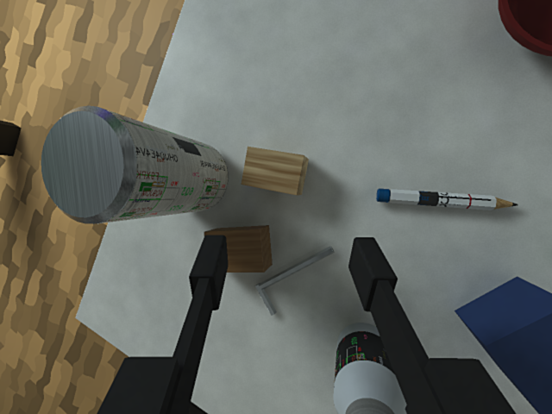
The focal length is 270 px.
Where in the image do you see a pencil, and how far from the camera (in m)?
(442, 199), 0.202 m

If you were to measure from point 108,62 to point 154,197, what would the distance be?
1163mm

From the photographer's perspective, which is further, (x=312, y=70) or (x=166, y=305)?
(x=166, y=305)

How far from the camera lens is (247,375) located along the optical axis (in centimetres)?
26.3

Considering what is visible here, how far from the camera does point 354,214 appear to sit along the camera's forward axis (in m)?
0.229

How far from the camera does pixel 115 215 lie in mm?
148

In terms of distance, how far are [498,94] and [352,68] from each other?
10.9 cm

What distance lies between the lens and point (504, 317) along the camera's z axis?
0.173m

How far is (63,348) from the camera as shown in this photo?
3.802 feet

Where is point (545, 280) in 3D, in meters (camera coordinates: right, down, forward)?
(0.197, 0.054, 0.196)

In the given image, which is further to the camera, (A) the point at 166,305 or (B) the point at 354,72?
(A) the point at 166,305

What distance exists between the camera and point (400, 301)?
223 mm

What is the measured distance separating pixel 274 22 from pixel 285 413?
358 millimetres

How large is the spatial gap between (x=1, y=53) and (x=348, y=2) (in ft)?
5.390

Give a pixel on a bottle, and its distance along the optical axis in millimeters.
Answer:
(365, 374), 168 millimeters

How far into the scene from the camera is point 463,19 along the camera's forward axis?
201 millimetres

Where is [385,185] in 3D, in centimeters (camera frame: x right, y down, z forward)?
(9.0, -1.7, 22.1)

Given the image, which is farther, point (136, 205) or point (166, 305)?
point (166, 305)

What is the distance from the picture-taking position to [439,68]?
0.680 ft

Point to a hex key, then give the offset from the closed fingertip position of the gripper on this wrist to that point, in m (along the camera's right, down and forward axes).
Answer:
[287,273], offset (0.004, 0.037, 0.106)

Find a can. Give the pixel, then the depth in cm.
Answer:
(127, 168), 14.1 cm

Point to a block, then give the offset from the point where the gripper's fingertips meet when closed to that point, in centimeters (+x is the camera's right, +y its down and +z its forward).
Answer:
(274,170), offset (-0.8, -5.2, 8.3)
